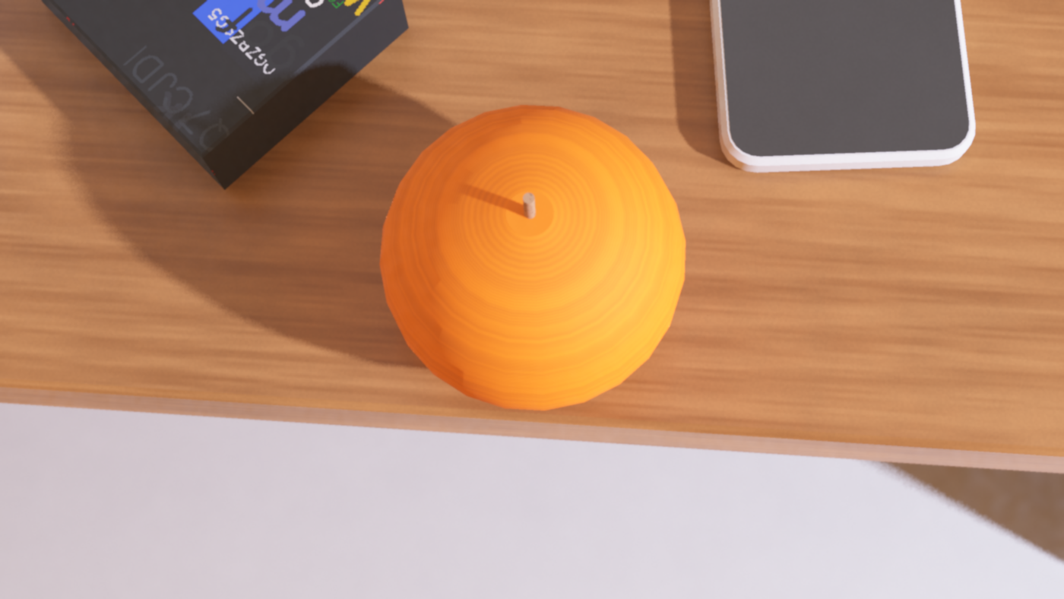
distance from the surface at (455, 362) to the surface at (918, 557) is roughly 80.5 cm
distance from the surface at (565, 113) to the surface at (859, 242) is roughly 9.8 cm
distance from the surface at (196, 121) to the surface at (96, 34) is roughly 3.7 cm
Relative to the camera, the surface at (455, 362) sits at a depth of 31.8 cm.
For the surface at (487, 325) versus the surface at (196, 121), closer to the camera is the surface at (487, 325).
The depth of the surface at (96, 34) is 36.5 cm.
The z-distance from the camera to the surface at (859, 242) is 37.3 cm.
